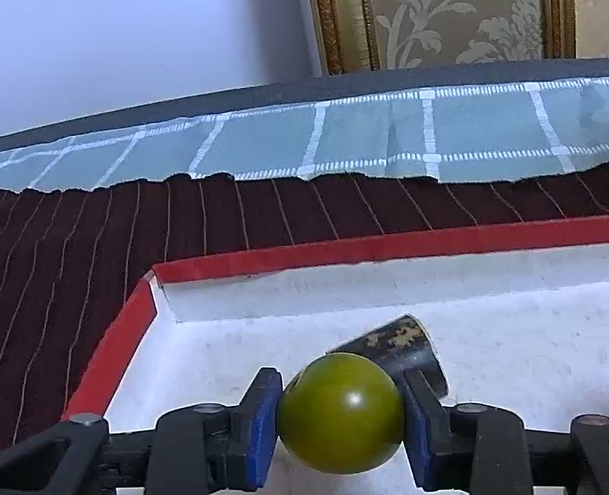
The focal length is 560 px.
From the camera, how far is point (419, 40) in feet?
2.476

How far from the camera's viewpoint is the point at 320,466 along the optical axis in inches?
5.22

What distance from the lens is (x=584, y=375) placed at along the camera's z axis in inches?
7.70

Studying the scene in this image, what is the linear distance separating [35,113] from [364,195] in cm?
69.7

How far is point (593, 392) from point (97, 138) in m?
0.501

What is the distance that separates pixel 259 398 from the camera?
0.125 metres

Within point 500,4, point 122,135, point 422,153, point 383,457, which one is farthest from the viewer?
point 500,4

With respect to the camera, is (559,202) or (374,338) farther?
(559,202)

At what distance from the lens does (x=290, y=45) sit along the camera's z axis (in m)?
0.824

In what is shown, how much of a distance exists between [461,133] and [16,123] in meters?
0.730

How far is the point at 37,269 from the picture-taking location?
340 mm

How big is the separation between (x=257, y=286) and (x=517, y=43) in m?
0.709

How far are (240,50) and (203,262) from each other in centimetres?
65.0

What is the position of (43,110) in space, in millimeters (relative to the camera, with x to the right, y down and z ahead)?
(-421, -218, 817)

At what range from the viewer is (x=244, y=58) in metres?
0.827

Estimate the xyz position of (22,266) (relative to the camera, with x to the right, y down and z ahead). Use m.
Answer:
(-0.191, 0.012, 0.347)

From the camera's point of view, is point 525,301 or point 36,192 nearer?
point 525,301

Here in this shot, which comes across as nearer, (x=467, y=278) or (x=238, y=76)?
(x=467, y=278)

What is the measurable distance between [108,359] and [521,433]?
0.169 metres

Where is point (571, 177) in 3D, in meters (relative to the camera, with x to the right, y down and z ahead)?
(0.159, -0.042, 0.308)

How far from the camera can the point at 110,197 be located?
1.326 ft

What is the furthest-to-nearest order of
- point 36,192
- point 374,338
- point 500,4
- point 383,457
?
point 500,4 → point 36,192 → point 374,338 → point 383,457

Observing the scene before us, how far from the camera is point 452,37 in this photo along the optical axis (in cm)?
75.9
